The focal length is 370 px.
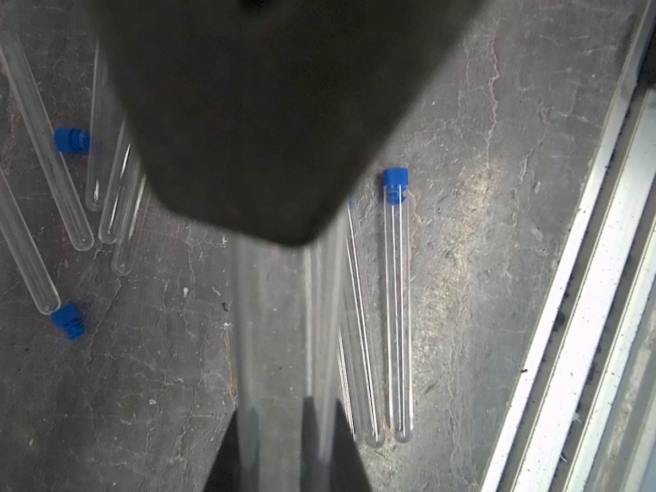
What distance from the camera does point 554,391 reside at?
0.26 metres

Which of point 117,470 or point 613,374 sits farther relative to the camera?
point 613,374

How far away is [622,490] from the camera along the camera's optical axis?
0.858ft

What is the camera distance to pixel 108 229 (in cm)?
23.3

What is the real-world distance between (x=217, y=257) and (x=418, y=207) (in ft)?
0.45

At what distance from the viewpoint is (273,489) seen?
2.78 inches

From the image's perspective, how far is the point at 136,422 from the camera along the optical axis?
0.772 feet

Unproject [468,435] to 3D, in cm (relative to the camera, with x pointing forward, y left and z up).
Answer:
(25.4, -8.7, -11.1)

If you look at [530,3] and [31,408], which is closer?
[31,408]

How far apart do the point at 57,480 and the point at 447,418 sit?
256 mm

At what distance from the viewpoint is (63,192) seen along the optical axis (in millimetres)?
229

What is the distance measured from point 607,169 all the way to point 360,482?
10.92 inches

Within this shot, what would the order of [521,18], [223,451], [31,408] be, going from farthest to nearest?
[521,18], [31,408], [223,451]

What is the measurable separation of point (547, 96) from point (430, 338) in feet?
0.56

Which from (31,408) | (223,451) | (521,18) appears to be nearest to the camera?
(223,451)

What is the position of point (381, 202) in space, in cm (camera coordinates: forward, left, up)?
(24.9, -3.4, 2.8)

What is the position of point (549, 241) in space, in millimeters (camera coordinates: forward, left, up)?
(259, -141, 4)

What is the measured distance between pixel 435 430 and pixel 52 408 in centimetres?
25.1

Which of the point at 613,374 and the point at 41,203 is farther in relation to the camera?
the point at 613,374

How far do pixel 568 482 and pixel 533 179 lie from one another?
18.0 centimetres

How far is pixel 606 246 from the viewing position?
0.26 meters

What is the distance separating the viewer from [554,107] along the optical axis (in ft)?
0.85

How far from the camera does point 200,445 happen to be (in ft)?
0.78
